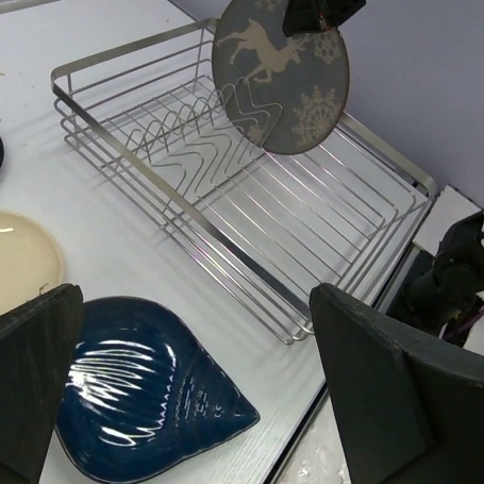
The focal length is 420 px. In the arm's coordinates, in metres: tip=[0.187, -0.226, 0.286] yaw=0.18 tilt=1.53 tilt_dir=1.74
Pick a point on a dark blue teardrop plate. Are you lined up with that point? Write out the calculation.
Dark blue teardrop plate: pixel (149, 402)
Going straight down, the gripper lands at: (120, 437)
Offset right in the picture ~ 0.022 m
Offset up in the picture ~ 0.031 m
Picture right, in the arm's axes = (cos(yaw), sin(yaw)) = (cos(0.18), sin(0.18)) = (0.984, 0.179)
Picture up, in the arm's axes = (-sin(yaw), cos(yaw)) = (-0.179, 0.984)
Move = offset right * picture right + offset up * picture up = 0.022 * (0.984, 0.179) + 0.031 * (-0.179, 0.984) = (0.016, 0.034) m
Target = tip + move = (0.187, -0.226) + (0.016, 0.034) = (0.203, -0.192) m
Length of the move = sqrt(0.016**2 + 0.034**2) = 0.038 m
Lined up (within 0.02 m)? 0.038 >= 0.02, so no
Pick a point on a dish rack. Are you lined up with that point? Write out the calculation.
Dish rack: pixel (277, 226)
Going straight down, the gripper lands at: (120, 437)
Offset right in the picture ~ 0.178 m
Offset up in the picture ~ 0.280 m
Picture right, in the arm's axes = (cos(yaw), sin(yaw)) = (cos(0.18), sin(0.18)) = (0.984, 0.179)
Picture up, in the arm's axes = (-sin(yaw), cos(yaw)) = (-0.179, 0.984)
Move = offset right * picture right + offset up * picture up = 0.178 * (0.984, 0.179) + 0.280 * (-0.179, 0.984) = (0.125, 0.307) m
Target = tip + move = (0.187, -0.226) + (0.125, 0.307) = (0.312, 0.081) m
Length of the move = sqrt(0.125**2 + 0.307**2) = 0.331 m
Lined up (within 0.02 m)? 0.331 >= 0.02, so no
